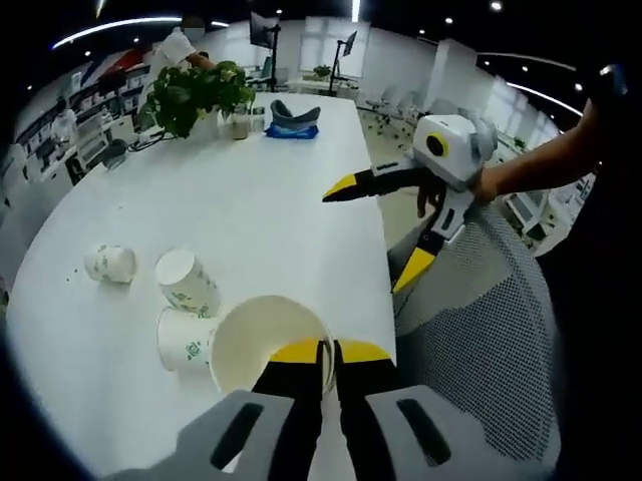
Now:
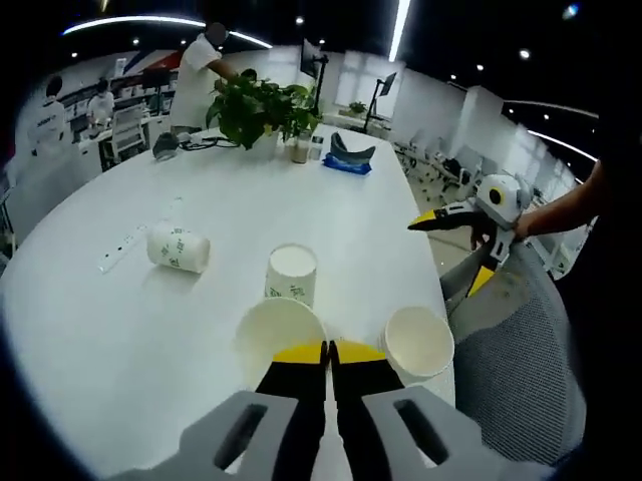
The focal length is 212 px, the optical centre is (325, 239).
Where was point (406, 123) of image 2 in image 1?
[375, 81]
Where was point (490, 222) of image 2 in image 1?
[438, 181]
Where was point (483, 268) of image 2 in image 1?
[417, 250]
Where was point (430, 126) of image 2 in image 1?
[402, 82]
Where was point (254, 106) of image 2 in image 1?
[178, 96]
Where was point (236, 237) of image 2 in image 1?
[162, 238]
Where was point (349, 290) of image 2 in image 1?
[265, 279]
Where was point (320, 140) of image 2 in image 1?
[261, 111]
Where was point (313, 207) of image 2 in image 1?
[242, 187]
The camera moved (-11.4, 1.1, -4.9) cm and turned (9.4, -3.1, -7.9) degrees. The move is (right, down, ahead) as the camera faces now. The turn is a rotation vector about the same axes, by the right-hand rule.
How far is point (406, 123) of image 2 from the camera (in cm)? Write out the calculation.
Same point in image 1: (375, 81)
Lens distortion: too large to triangulate
Depth by eye ≈ 457.7 cm
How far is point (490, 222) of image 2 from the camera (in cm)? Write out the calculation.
Same point in image 1: (438, 181)
Lens distortion: too large to triangulate
Depth by eye ≈ 26.4 cm
